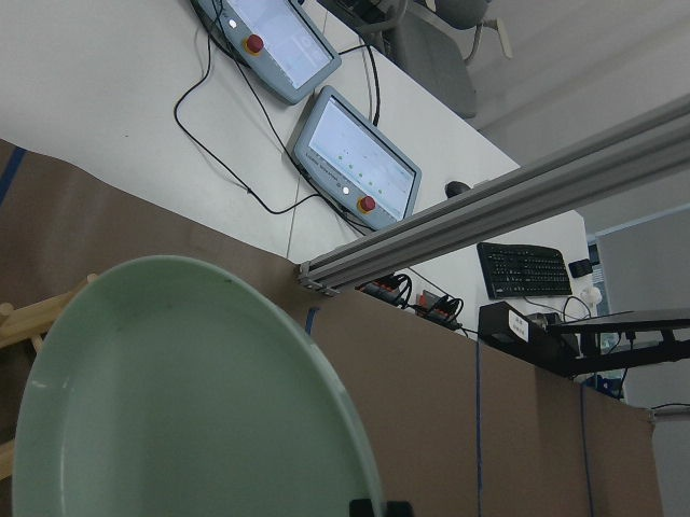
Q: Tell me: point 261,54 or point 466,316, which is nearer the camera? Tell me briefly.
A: Should be point 261,54.
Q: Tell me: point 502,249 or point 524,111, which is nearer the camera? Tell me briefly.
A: Should be point 502,249.
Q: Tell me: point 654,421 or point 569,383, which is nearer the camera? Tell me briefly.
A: Should be point 569,383.
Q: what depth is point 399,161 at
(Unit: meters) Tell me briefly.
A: It's roughly 1.097 m from the lens.
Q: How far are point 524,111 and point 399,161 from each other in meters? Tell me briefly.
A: roughly 1.716 m
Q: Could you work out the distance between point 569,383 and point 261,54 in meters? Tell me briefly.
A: Around 0.981 m.
